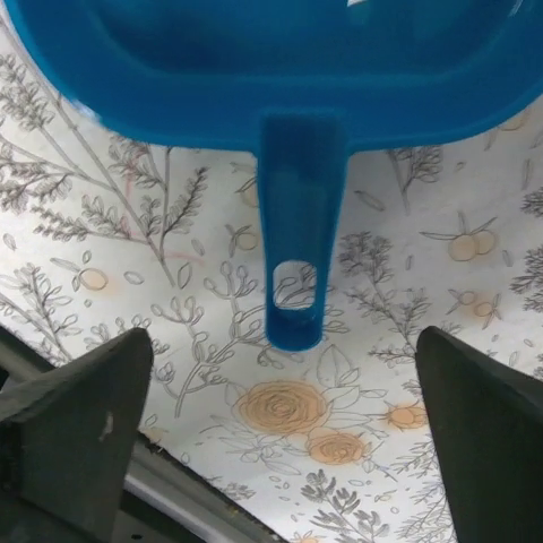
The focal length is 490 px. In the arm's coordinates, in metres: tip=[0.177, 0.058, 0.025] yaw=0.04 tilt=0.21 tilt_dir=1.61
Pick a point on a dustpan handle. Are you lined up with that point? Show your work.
Dustpan handle: at (295, 260)
Where the gripper would land: (283, 287)
Offset right in the image: about 0.004 m
Offset up in the image: about 0.020 m
Image right, in the arm's axes = (cos(yaw), sin(yaw)) = (cos(0.04), sin(0.04)) = (0.999, 0.040)
Image up, in the arm's axes = (-sin(yaw), cos(yaw)) = (-0.040, 0.999)
Move = offset right * image right + offset up * image up = 0.004 * (0.999, 0.040) + 0.020 * (-0.040, 0.999) = (0.003, 0.020) m
New position = tip + move = (0.177, 0.058) + (0.003, 0.020) = (0.180, 0.078) m
Distance to move = sqrt(0.003^2 + 0.020^2) = 0.02022 m
Lined up (within 0.02 m)? 0.02022 >= 0.02, so no
